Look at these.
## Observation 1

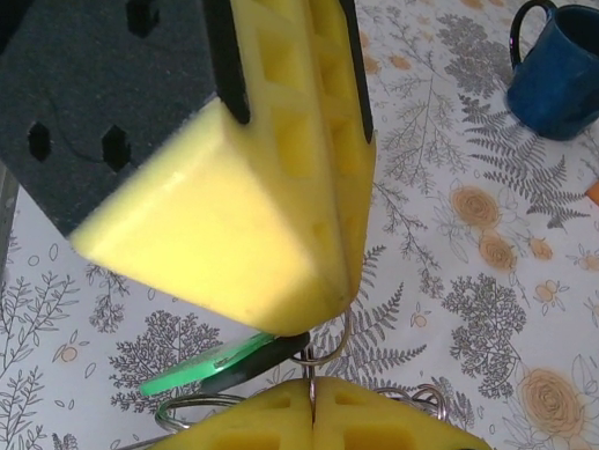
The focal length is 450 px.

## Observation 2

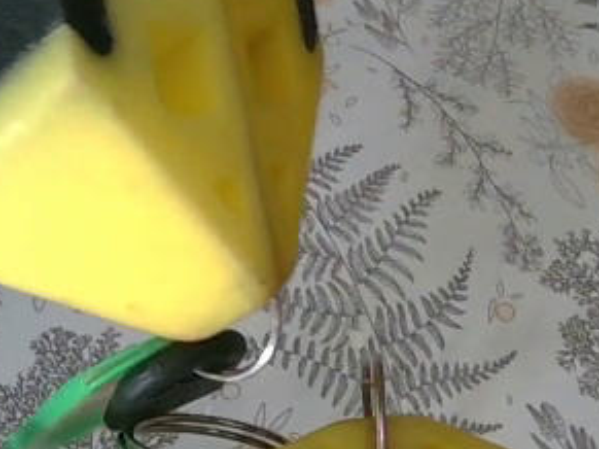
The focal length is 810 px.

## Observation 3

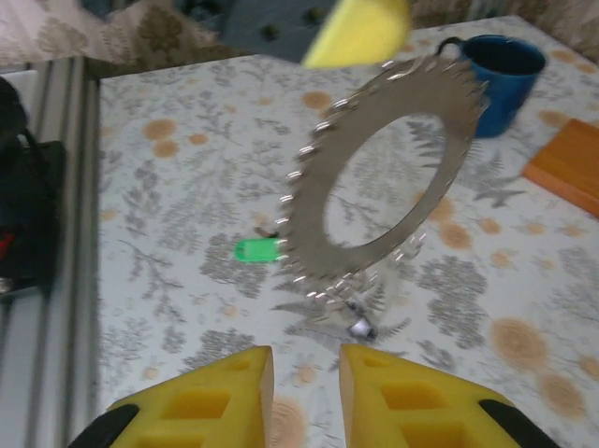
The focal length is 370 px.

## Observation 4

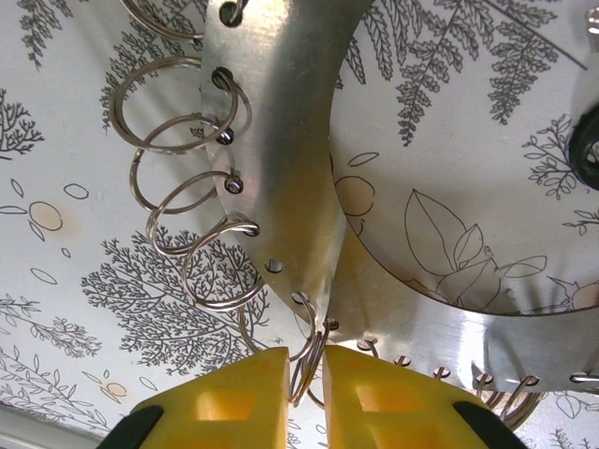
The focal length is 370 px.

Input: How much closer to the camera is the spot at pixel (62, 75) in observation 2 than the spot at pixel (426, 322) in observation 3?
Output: 222 mm
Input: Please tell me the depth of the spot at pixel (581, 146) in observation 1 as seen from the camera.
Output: 421 mm
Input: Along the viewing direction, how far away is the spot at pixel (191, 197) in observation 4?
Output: 90 mm
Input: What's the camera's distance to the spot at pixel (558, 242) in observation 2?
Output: 318 mm
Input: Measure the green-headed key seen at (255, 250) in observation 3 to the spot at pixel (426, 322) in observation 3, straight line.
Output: 157 mm
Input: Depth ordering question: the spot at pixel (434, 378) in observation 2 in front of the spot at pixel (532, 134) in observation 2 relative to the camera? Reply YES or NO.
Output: YES
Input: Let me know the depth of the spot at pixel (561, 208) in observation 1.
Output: 368 mm
